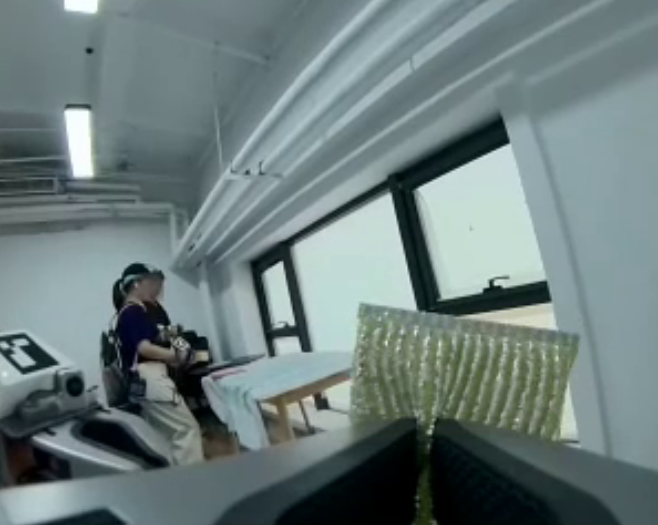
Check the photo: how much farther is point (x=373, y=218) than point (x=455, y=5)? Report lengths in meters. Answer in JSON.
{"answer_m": 1.454}
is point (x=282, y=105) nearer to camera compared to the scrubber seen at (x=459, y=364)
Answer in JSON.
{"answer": false}
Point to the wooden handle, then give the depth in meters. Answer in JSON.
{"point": null, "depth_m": null}
